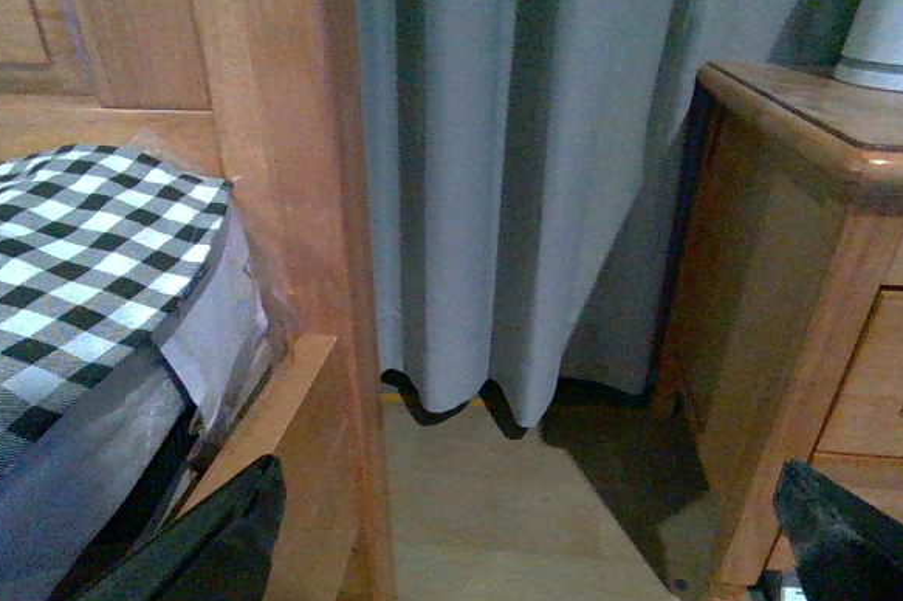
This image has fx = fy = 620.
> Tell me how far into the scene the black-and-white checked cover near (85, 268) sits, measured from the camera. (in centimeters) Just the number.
24.5
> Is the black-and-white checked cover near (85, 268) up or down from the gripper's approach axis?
down
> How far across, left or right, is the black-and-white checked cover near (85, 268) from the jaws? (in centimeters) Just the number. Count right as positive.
-16.3
